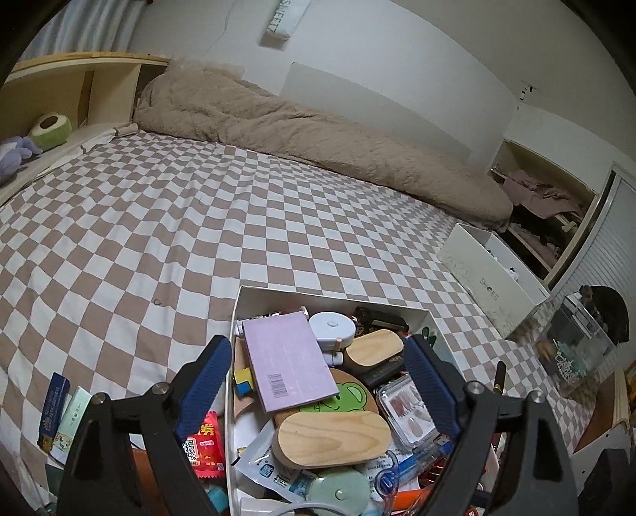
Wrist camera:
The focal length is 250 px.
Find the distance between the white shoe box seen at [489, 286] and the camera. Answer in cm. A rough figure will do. 47 centimeters
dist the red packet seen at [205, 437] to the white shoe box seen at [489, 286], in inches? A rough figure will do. 24 inches
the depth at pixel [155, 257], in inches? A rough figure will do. 11 inches
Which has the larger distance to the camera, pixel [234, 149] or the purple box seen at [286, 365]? Pixel [234, 149]
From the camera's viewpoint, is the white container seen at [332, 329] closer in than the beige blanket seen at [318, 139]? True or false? True
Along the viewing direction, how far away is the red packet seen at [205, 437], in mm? 152 millimeters
